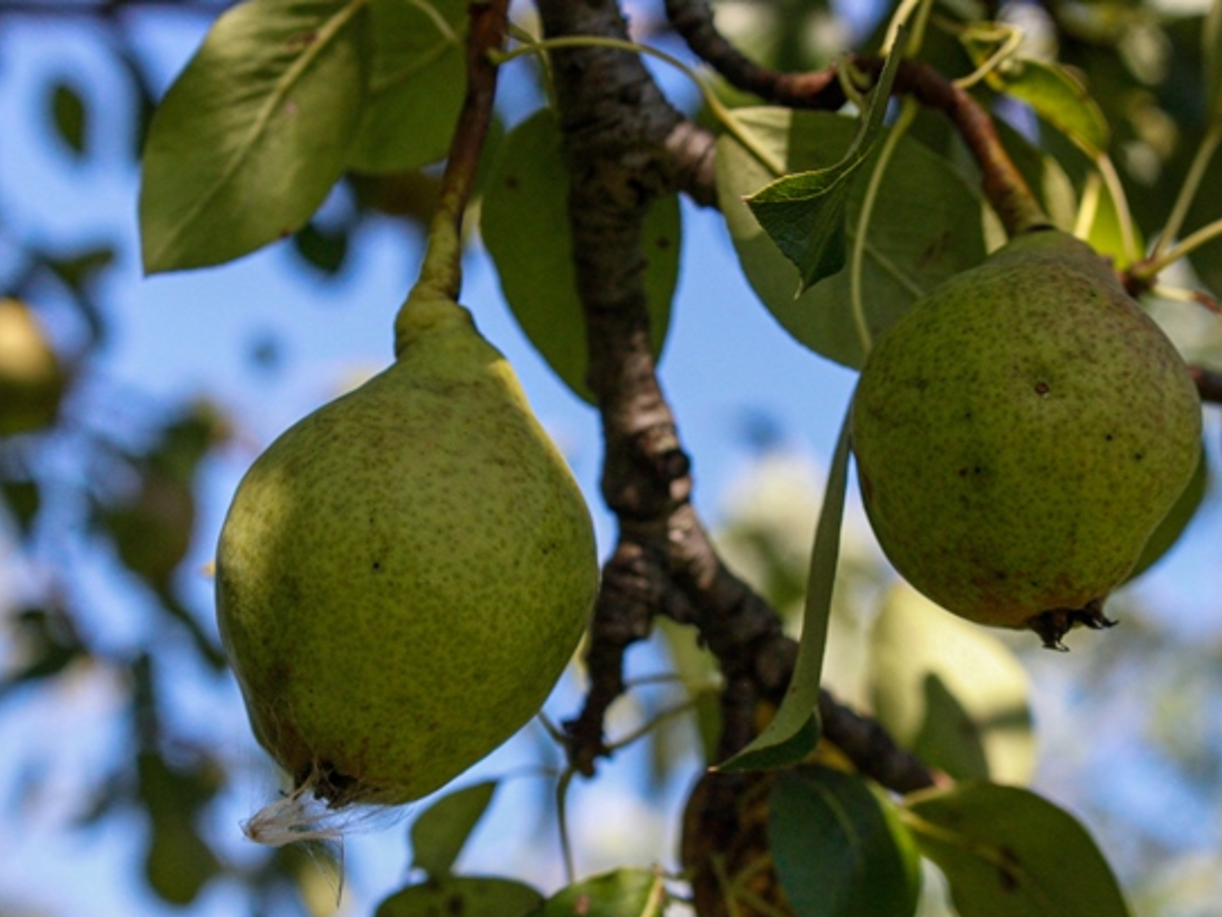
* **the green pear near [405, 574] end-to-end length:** 7.8 cm.
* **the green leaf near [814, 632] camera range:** 33.8 cm.
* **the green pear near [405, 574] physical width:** 5.3 cm.
